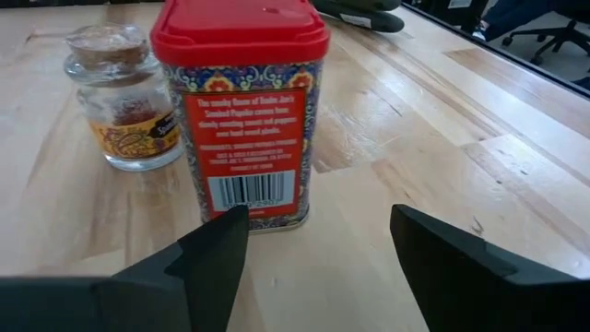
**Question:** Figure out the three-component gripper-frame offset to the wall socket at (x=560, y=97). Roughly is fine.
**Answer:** Wall socket not visible.

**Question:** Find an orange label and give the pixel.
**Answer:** (x=136, y=139)

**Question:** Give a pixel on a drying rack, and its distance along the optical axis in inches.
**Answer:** Not in frame.

